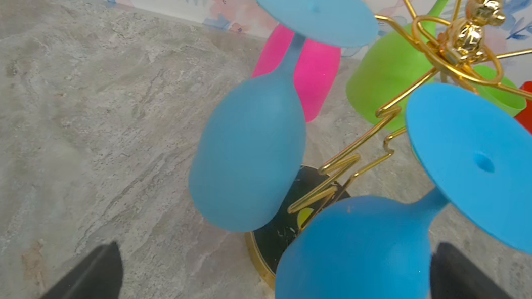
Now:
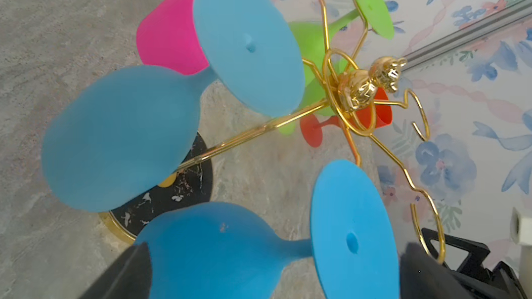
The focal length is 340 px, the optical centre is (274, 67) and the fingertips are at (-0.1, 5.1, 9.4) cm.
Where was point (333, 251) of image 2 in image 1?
[462, 178]
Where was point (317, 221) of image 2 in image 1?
[427, 155]
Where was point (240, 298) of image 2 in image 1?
[387, 276]
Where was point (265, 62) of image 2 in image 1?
[332, 17]
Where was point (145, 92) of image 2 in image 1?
[252, 97]
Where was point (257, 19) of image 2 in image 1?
out of view
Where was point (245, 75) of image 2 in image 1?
[314, 26]
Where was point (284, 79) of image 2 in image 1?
[354, 24]
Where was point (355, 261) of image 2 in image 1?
[496, 180]
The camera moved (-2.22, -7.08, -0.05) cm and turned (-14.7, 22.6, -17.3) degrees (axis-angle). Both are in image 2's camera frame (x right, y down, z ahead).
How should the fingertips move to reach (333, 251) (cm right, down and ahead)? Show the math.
Match in image 1: (462, 178)
Lens distortion: small
Corrected for the turn = (462, 178) rotated by (14.7, -22.6, 17.3) degrees = (286, 105)
Disparity in y = 105 - 251 = -146 px
Pixels from centre = 105 - 67 = 38 px
Depth = (focal length * move down - pixels from centre * move ahead) / disparity = (340 * (-7.08) - 38 * (-0.05)) / (-146) = (-2407.2 - (-1.9)) / (-146) = -2405.3 / (-146) = 16.5 cm
Right of the camera: about 2.8 cm
Down from the camera: about 8.3 cm
Offset = (right, down, depth) - fingertips = (2.8, 8.3, 16.5) - (-0.1, 5.1, 9.4) = (2.9, 3.2, 7.1) cm
If I closed now, would that point be between the fingertips? no
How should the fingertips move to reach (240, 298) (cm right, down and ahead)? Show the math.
Match in image 1: (387, 276)
Lens distortion: small
Corrected for the turn = (387, 276) rotated by (14.7, -22.6, 17.3) degrees = (199, 170)
Disparity in y = 170 - 298 = -128 px
Pixels from centre = 170 - 67 = 103 px
Depth = (focal length * move down - pixels from centre * move ahead) / disparity = (340 * (-7.08) - 103 * (-0.05)) / (-128) = (-2407.2 - (-5.15)) / (-128) = -2402.05 / (-128) = 18.8 cm
Right of the camera: about -1.9 cm
Down from the camera: about 11.9 cm
Offset = (right, down, depth) - fingertips = (-1.9, 11.9, 18.8) - (-0.1, 5.1, 9.4) = (-1.8, 6.8, 9.4) cm
If I closed now, would that point be between the fingertips? no
